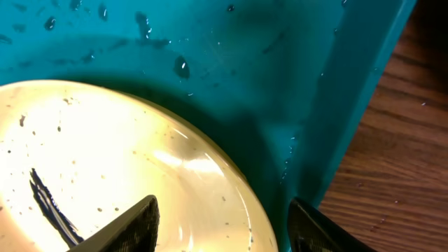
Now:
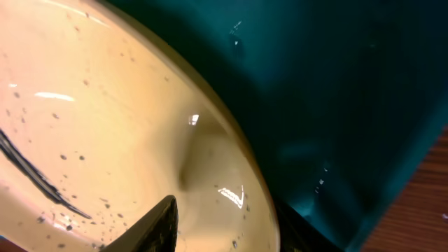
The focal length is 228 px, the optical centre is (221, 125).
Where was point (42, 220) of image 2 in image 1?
out of view
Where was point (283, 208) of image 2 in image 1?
on the gripper
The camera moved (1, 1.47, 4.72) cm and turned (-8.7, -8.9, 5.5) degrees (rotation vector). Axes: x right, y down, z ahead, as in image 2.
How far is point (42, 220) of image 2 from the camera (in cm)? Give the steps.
Match in image 1: out of view, so can't triangulate
Depth ≈ 16.3 cm
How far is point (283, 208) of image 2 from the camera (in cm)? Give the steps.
Match in image 1: it moves with the camera, so can't triangulate
Depth ≈ 7.9 cm
